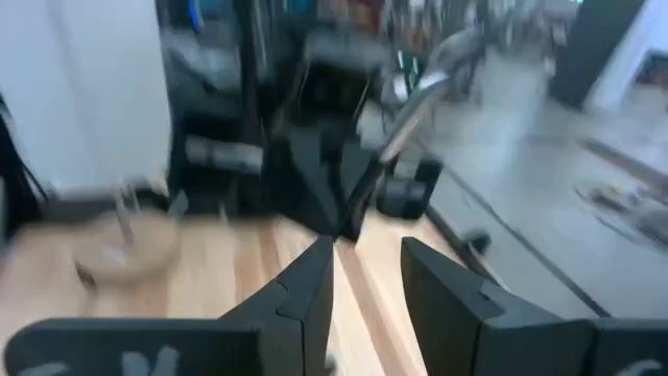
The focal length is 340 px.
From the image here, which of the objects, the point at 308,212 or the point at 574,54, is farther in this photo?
the point at 574,54

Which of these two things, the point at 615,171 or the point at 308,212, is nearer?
the point at 308,212

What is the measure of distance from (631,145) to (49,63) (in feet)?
17.199

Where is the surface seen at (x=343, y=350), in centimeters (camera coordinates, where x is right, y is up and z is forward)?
(1.1, -20.8, 43.8)

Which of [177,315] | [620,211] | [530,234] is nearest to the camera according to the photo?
[177,315]

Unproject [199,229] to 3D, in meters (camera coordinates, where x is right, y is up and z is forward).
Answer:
(-0.238, -0.069, 0.595)

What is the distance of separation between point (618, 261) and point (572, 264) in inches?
14.09

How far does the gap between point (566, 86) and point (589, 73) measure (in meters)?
0.292

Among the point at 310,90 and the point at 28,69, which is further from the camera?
the point at 28,69

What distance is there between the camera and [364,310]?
0.496 meters

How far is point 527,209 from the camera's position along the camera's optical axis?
2527 millimetres

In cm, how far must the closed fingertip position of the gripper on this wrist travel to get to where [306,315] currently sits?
5.2

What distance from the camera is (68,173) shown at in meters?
0.367

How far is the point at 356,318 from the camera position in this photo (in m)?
0.483

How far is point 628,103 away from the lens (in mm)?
4554

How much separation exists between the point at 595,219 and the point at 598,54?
3233mm

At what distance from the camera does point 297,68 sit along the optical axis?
0.220 m

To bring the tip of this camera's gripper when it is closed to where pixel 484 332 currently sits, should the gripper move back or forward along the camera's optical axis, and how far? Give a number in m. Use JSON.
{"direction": "back", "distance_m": 0.052}

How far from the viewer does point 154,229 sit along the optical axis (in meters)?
0.532

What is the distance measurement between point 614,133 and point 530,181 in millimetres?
2359

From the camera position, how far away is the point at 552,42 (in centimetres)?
463.8

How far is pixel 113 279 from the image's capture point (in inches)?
17.93

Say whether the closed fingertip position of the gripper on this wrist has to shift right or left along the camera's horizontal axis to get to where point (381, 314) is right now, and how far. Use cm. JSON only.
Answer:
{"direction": "right", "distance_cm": 5.7}

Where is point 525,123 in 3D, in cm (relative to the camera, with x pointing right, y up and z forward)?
(238.2, 82.7, 421.5)

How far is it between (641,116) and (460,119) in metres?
2.647

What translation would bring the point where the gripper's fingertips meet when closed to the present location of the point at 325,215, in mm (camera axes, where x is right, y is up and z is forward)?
(-16, 5, 62)

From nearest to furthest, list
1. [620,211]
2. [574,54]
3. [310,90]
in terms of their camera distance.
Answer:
[310,90]
[620,211]
[574,54]
